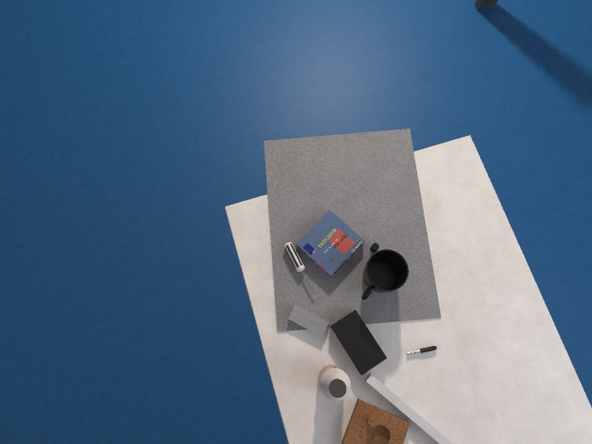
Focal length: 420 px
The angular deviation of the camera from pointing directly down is 15 degrees.
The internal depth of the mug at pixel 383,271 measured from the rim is 8.8 centimeters.
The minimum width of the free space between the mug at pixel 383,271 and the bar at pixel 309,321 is 8.6 centimeters.
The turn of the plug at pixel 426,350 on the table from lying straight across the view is 11 degrees.
